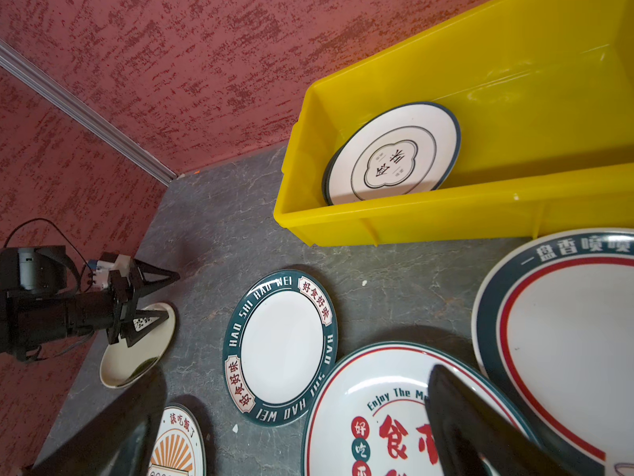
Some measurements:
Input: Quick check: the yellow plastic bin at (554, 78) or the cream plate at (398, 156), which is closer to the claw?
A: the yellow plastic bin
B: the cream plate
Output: B
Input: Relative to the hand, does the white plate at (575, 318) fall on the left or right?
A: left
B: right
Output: B
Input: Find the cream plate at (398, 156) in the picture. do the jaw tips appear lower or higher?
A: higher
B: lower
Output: B
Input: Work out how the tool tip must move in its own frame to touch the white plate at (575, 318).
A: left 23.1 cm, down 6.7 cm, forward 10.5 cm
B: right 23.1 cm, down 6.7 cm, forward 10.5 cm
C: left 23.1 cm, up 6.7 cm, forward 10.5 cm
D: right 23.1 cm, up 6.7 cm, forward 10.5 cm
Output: B
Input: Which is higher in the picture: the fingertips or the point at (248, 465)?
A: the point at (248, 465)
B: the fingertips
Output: B
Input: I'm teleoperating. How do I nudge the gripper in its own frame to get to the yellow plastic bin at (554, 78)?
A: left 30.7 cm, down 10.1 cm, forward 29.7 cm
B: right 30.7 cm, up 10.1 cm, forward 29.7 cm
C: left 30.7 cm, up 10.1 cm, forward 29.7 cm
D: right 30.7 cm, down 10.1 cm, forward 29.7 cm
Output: B
